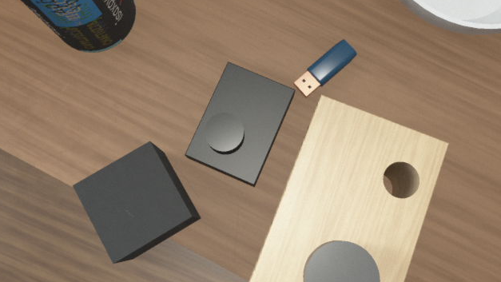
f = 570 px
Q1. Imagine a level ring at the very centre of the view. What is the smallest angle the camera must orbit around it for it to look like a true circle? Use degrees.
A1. 9

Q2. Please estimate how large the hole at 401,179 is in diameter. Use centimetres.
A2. 1.9

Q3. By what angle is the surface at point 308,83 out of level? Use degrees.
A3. 0

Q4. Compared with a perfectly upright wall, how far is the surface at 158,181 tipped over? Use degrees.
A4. 90

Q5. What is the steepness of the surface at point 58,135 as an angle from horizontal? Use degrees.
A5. 0

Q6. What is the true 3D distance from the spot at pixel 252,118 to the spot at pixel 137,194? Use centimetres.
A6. 8.1

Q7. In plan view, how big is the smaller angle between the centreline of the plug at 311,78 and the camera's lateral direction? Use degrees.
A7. 41

